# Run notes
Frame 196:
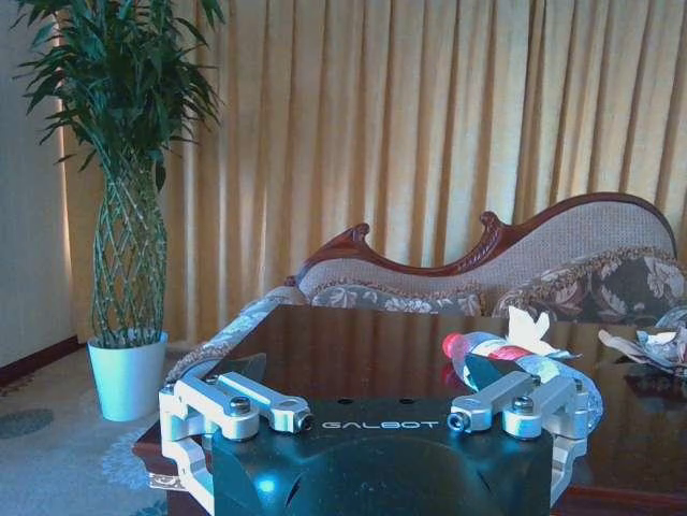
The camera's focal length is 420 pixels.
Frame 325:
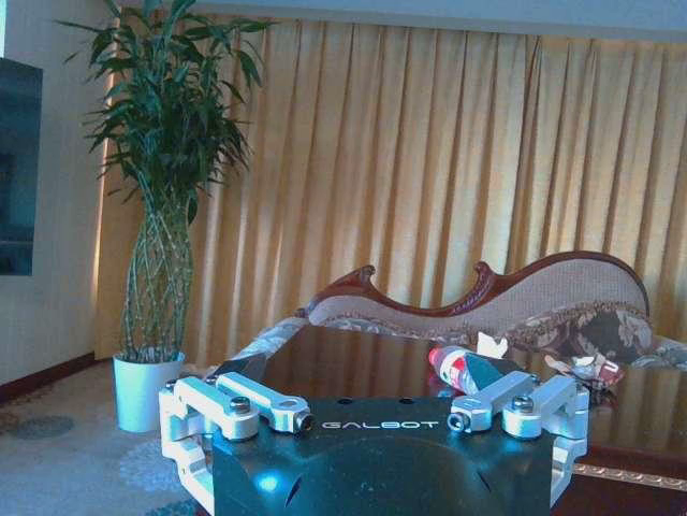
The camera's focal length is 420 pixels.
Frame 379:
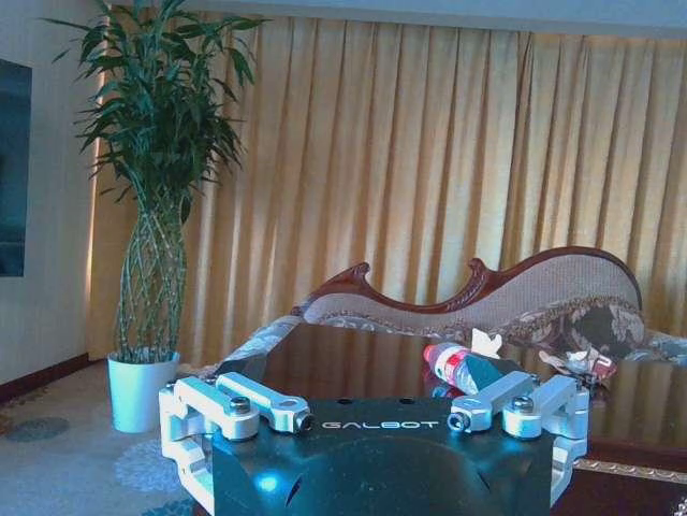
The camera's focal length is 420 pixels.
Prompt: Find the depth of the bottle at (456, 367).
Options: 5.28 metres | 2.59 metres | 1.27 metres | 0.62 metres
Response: 0.62 metres

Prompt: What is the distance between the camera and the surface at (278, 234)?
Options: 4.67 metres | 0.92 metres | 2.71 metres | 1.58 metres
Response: 2.71 metres

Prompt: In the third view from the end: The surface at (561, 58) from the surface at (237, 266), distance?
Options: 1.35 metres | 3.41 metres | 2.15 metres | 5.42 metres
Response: 2.15 metres

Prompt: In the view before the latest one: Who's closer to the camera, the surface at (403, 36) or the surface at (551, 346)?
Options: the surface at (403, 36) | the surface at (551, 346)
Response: the surface at (551, 346)

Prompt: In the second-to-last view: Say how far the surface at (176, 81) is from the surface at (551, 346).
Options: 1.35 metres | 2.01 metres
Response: 2.01 metres

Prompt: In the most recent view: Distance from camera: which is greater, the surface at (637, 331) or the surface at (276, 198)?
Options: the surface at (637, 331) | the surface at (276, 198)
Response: the surface at (276, 198)

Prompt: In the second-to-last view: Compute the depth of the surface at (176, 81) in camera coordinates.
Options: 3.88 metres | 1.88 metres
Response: 1.88 metres

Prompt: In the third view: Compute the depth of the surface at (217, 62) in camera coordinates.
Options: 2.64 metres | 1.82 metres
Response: 2.64 metres

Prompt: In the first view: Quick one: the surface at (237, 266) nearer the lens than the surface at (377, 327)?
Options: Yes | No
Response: No

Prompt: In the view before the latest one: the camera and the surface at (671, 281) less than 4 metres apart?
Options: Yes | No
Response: Yes

